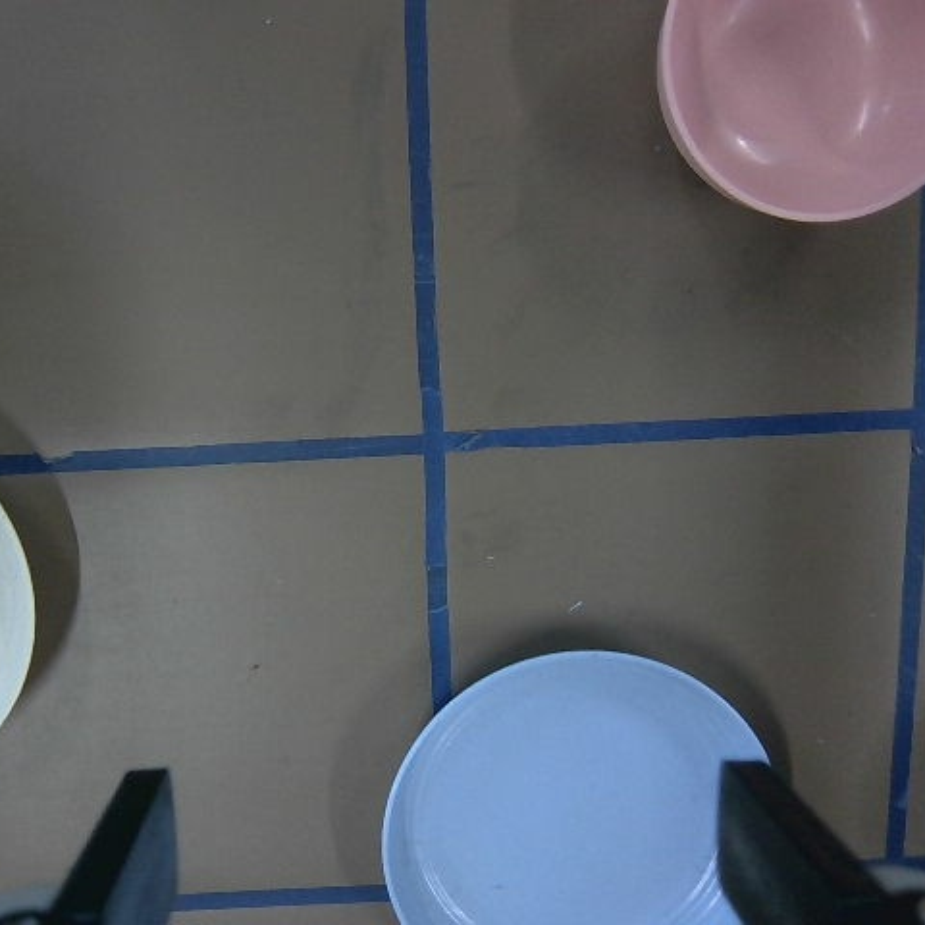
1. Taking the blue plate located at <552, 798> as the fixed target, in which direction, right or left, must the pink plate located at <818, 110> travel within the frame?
left
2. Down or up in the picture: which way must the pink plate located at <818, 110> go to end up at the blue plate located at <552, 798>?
down
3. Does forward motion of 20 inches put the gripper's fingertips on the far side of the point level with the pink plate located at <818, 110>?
yes
